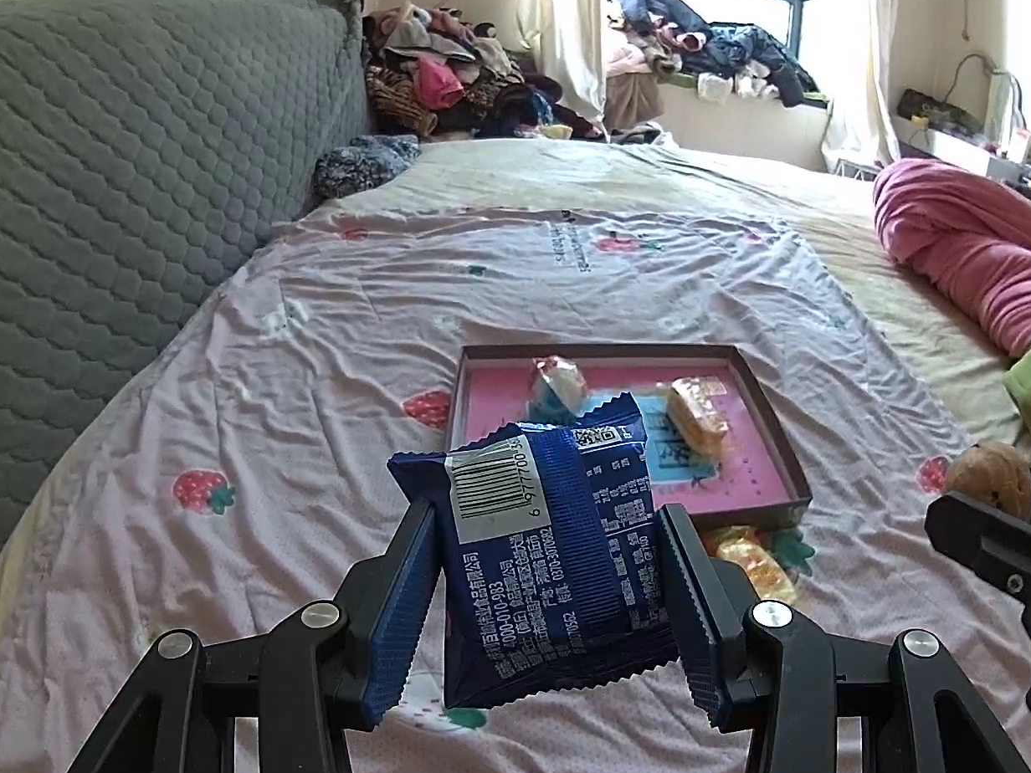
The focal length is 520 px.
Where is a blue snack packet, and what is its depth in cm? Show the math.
Pixel: (552, 545)
Edge pixels: (451, 578), (657, 528)
Apparent size = √((657 - 451)² + (578 - 528)²) = 212 px
Physical size ≈ 4.9 cm
Depth = focal length × physical size / apparent size = 520 × 4.9 / 212 = 12.0 cm
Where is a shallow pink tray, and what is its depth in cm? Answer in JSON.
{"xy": [778, 440], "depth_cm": 46.1}
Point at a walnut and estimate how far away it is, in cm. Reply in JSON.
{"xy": [992, 478], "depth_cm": 10.7}
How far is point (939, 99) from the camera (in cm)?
227.1
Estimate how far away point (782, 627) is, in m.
0.074
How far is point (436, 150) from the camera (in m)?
1.479
